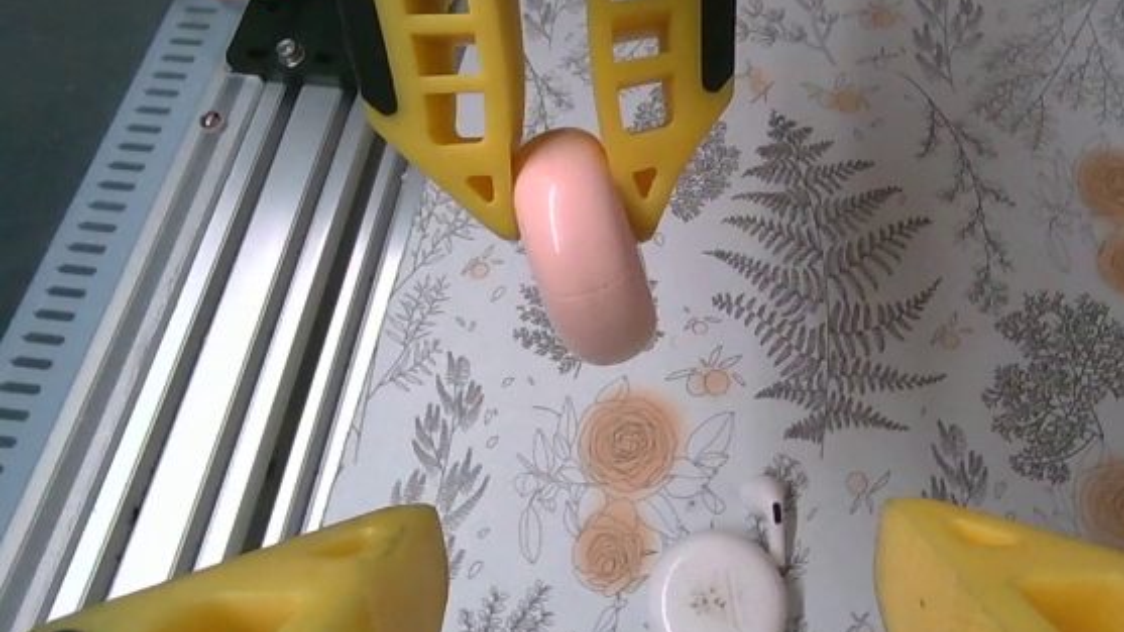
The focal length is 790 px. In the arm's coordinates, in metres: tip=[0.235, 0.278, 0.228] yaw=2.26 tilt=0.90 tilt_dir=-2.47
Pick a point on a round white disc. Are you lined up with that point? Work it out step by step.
Round white disc: pixel (719, 610)
Where the gripper would land if lowered straight down: (652, 600)
Offset right in the image ≈ 0.022 m
Offset up in the image ≈ -0.004 m
Image right, in the arm's axes = (cos(yaw), sin(yaw)) = (cos(2.26), sin(2.26)) = (-0.636, 0.772)
Image up, in the arm's axes = (-sin(yaw), cos(yaw)) = (-0.772, -0.636)
Move = offset right × image right + offset up × image up = 0.022 × (-0.636, 0.772) + (-0.004) × (-0.772, -0.636) = (-0.011, 0.020) m
Goal = tip + move = (0.235, 0.278) + (-0.011, 0.020) = (0.224, 0.298) m
Length of the move = √((-0.011)² + 0.020²) = 0.023 m
Lined up (within 0.02 m)? 0.023 ≥ 0.02, so no
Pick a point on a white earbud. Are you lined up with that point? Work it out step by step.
White earbud: pixel (771, 511)
Where the gripper would land if lowered straight down: (652, 600)
Offset right in the image ≈ 0.044 m
Offset up in the image ≈ 0.030 m
Image right, in the arm's axes = (cos(yaw), sin(yaw)) = (cos(2.26), sin(2.26)) = (-0.636, 0.772)
Image up, in the arm's axes = (-sin(yaw), cos(yaw)) = (-0.772, -0.636)
Move = offset right × image right + offset up × image up = 0.044 × (-0.636, 0.772) + 0.030 × (-0.772, -0.636) = (-0.051, 0.015) m
Goal = tip + move = (0.235, 0.278) + (-0.051, 0.015) = (0.184, 0.293) m
Length of the move = √((-0.051)² + 0.015²) = 0.053 m
Lined up (within 0.02 m)? 0.053 ≥ 0.02, so no
